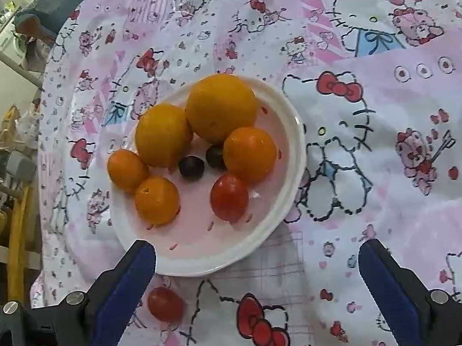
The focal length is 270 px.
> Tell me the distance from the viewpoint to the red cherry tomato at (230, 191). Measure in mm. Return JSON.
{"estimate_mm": 196}
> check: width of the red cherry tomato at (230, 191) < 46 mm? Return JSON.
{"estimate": true}
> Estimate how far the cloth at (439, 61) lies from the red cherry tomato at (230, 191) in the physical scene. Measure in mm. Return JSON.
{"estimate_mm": 215}
